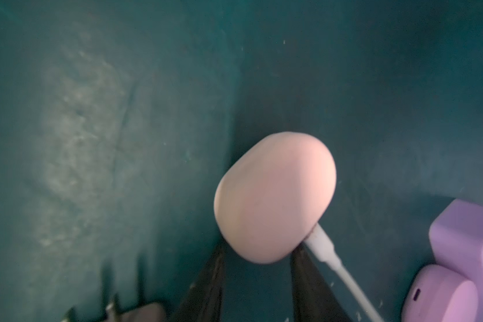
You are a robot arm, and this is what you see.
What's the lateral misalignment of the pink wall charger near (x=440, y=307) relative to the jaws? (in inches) right 5.1 inches
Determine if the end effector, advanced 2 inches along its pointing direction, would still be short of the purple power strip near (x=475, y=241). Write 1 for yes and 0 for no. 0
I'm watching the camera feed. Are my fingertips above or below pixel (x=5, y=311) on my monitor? above
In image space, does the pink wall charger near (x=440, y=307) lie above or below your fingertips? below
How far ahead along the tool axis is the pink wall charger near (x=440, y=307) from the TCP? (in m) 0.013 metres
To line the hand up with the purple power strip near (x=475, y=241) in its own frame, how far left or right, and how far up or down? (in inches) right 6.3 inches; down 1.4 inches
